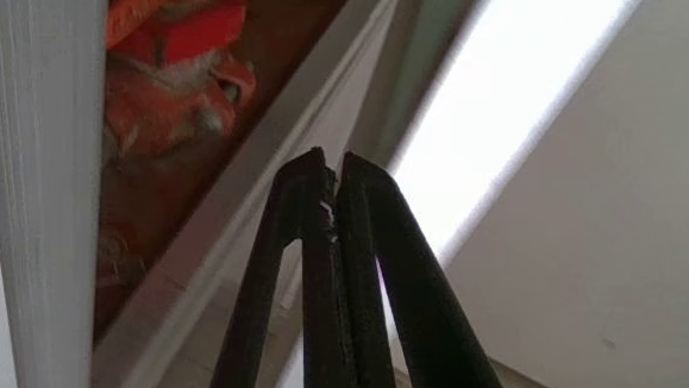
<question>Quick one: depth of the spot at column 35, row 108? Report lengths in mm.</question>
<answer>~143 mm</answer>
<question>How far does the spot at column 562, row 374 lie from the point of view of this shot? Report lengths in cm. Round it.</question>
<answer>~132 cm</answer>
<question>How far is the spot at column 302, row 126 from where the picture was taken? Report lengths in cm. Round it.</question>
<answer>~49 cm</answer>
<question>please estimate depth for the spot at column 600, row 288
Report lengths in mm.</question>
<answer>~1159 mm</answer>
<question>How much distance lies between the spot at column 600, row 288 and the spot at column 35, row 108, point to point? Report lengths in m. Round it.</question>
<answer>~1.11 m</answer>
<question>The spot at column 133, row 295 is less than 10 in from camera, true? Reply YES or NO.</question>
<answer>NO</answer>
